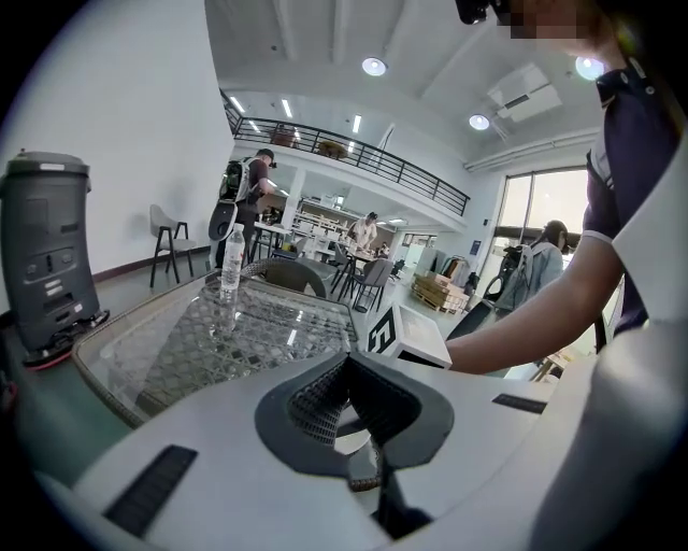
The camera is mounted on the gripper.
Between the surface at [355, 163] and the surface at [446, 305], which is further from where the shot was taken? the surface at [355, 163]
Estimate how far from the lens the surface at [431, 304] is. approximately 12 ft
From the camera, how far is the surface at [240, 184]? approximately 4 ft
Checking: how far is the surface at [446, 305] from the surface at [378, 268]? approximately 8 ft
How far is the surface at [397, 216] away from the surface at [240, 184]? approximately 18 ft
